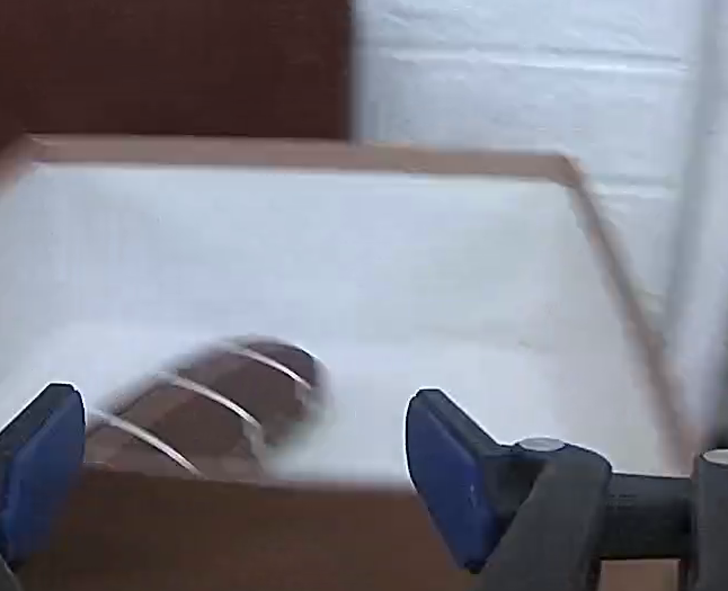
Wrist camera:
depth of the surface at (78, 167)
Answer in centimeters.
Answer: about 43.4 cm
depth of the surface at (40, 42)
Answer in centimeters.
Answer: about 45.9 cm
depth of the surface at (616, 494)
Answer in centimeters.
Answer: about 9.7 cm
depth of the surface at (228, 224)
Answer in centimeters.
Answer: about 44.3 cm
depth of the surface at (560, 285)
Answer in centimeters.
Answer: about 42.8 cm
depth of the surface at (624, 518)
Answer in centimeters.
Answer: about 9.4 cm
